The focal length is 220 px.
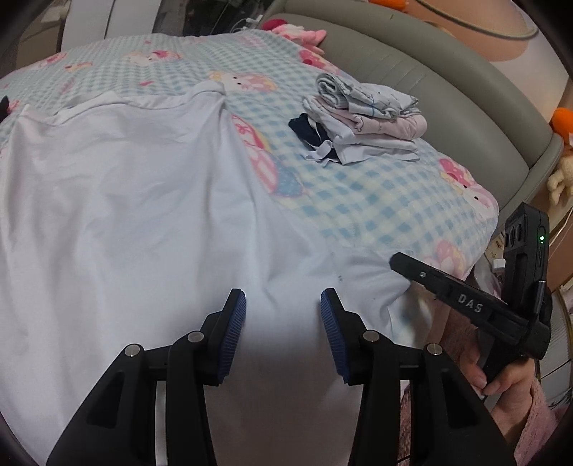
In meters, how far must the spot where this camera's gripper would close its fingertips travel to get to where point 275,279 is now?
0.011

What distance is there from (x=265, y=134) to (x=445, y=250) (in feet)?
1.006

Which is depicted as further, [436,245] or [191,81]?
[191,81]

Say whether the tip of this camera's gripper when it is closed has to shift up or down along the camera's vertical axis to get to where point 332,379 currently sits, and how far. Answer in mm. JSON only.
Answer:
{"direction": "down", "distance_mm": 56}

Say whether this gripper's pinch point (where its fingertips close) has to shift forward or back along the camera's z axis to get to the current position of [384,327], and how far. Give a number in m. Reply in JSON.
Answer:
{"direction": "forward", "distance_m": 0.024}

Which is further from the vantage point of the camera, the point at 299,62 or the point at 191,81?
the point at 299,62

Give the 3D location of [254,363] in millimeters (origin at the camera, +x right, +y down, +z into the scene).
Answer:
(-15, 71, 108)

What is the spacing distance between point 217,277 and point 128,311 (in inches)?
2.34

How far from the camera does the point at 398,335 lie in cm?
17.0

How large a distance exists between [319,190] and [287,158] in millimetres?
68

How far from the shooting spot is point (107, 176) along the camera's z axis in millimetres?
143

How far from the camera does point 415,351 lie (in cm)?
6.8

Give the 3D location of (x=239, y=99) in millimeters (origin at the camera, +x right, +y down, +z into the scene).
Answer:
(-80, -264, 357)

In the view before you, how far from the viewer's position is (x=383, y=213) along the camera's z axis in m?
0.248

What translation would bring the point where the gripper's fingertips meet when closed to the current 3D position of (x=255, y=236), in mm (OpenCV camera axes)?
(-18, -36, 21)

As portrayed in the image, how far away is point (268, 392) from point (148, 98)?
0.383 m

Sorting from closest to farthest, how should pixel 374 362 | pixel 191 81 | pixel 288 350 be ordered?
pixel 374 362 → pixel 288 350 → pixel 191 81

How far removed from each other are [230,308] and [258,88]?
470mm

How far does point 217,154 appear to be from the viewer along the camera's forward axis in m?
0.190

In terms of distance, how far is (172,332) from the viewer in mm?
101

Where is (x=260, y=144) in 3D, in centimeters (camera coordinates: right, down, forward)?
(-2.8, -12.3, 27.3)

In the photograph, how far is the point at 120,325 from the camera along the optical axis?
93mm

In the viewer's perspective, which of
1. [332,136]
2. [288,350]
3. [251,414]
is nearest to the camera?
[251,414]

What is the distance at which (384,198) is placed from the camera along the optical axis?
25.3 cm

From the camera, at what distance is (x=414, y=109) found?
0.963 feet

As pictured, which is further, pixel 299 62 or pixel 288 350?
pixel 299 62

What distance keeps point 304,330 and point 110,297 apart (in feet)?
0.397
